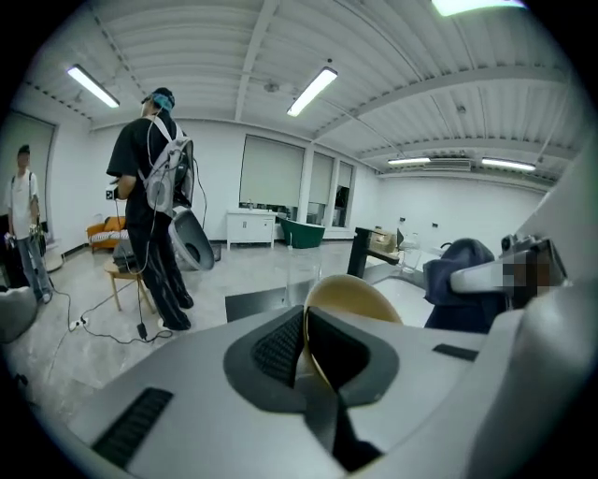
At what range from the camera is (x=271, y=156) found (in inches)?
123.69

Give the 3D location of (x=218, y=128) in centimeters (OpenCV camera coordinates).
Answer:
(-182.6, -240.6, 235.0)

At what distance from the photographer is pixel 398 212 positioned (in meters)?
4.36

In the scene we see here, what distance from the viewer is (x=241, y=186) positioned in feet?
9.84

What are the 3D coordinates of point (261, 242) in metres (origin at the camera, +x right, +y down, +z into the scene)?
(-0.981, 0.100, 3.333)

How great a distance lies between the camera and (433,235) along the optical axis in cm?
341.4

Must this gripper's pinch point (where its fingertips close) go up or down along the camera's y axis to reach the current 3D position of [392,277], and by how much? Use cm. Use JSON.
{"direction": "down", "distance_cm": 11.1}

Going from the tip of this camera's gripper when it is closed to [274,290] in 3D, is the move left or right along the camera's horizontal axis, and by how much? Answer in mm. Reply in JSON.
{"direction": "left", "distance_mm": 83}

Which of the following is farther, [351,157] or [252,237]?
[351,157]

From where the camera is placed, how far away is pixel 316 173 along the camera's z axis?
12.592 feet

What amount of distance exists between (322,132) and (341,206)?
7.825 feet

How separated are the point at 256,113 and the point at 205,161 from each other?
148.7 centimetres

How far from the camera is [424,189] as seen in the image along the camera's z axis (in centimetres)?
349.4

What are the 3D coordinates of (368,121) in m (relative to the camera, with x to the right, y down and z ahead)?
(1.341, -2.362, 2.190)

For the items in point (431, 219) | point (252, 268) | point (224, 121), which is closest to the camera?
point (252, 268)

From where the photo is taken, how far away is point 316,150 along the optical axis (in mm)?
3530

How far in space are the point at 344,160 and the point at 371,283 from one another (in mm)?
4533

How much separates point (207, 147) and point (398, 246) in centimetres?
464.4

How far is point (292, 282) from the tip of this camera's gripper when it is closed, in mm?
132

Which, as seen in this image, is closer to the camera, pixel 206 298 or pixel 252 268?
pixel 206 298

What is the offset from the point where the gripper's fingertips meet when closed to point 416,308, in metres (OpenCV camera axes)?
(0.334, 0.155, 0.218)

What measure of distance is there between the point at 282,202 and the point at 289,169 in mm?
878

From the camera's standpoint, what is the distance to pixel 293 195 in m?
3.71

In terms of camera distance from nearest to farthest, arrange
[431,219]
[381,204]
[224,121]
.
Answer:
[224,121], [431,219], [381,204]

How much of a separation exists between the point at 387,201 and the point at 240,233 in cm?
500.4

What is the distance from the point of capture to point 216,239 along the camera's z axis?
9.612 ft

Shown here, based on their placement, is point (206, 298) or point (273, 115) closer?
point (206, 298)
